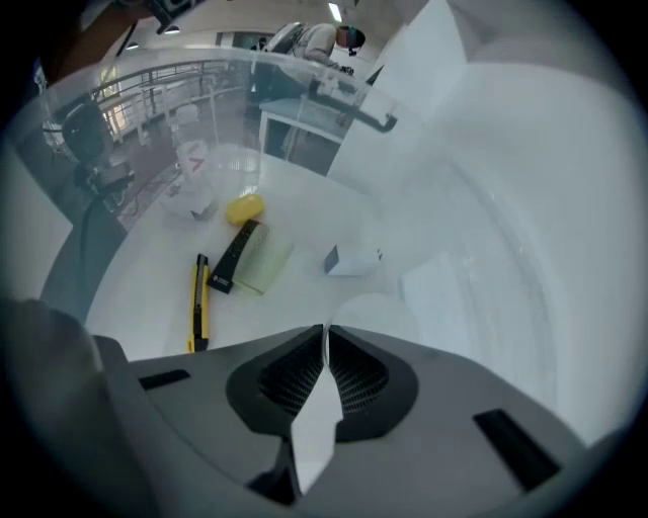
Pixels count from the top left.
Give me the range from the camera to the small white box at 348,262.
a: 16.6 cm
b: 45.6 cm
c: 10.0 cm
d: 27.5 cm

d

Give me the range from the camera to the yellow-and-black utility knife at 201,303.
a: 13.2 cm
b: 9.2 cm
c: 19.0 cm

c

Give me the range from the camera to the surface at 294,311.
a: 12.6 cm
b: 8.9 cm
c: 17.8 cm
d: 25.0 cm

d

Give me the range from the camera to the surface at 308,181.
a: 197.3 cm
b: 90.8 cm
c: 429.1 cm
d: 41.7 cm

d

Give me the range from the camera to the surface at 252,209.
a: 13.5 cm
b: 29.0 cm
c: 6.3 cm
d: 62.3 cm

b

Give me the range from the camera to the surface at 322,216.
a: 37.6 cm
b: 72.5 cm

a

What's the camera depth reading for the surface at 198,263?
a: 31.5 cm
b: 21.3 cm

b

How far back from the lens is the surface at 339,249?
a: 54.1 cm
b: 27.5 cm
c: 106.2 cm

b

